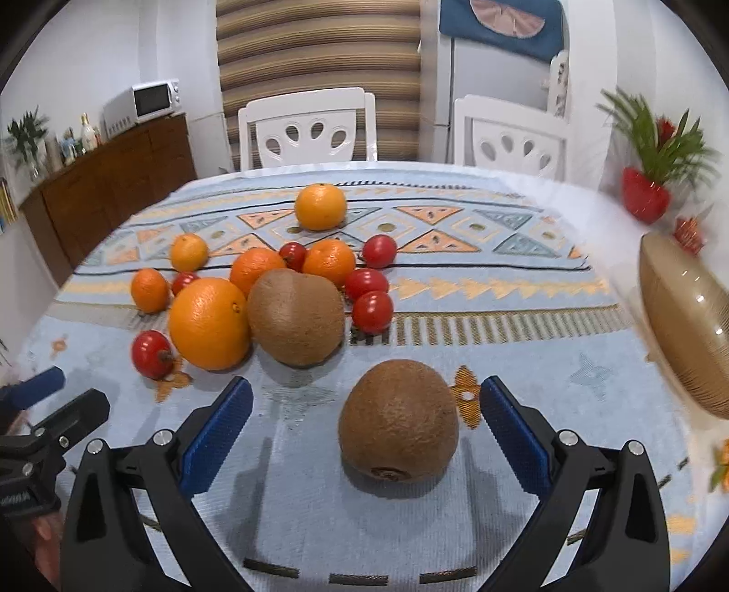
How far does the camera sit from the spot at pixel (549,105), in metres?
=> 0.599 m, roughly.
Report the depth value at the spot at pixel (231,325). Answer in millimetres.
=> I'd estimate 152 mm.
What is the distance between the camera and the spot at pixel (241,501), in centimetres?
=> About 10.7 cm.
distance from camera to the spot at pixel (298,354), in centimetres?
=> Close to 15.2 cm.
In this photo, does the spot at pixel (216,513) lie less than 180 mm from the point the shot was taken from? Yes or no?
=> Yes
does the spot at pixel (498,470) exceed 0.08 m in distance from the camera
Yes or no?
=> Yes
